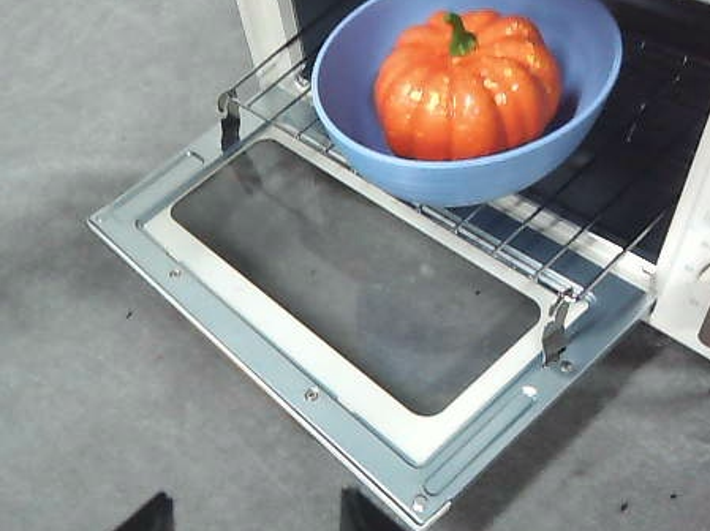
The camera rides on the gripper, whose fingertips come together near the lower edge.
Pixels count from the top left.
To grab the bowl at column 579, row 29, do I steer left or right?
That's right.
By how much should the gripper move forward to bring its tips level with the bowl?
Estimated 0.225 m.
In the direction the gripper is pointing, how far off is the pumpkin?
It's 0.224 m.
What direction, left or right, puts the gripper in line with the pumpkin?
Should be right.
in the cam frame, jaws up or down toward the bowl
Camera frame says up.
